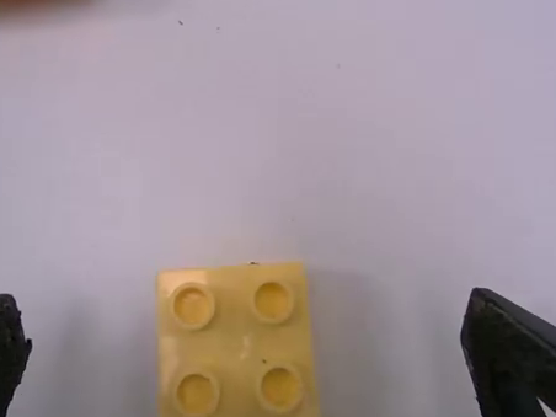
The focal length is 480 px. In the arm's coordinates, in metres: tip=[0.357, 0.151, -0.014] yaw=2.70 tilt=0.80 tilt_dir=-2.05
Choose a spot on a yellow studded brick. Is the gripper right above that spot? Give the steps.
Yellow studded brick: pixel (236, 342)
Spot straight below the gripper: (243, 320)
Error right in the image ≈ -0.001 m
Error up in the image ≈ -0.004 m
Image right, in the arm's axes = (cos(yaw), sin(yaw)) = (cos(2.70), sin(2.70)) = (-0.904, 0.427)
Image up, in the arm's axes = (-sin(yaw), cos(yaw)) = (-0.427, -0.904)
Move = error right × image right + error up × image up = -0.001 × (-0.904, 0.427) + (-0.004) × (-0.427, -0.904) = (0.003, 0.003) m
Target = tip + move = (0.357, 0.151) + (0.003, 0.003) = (0.360, 0.154) m
Distance to move = √(0.003² + 0.003²) = 0.004 m
Lined up (within 0.02 m)? 0.004 < 0.02, so yes
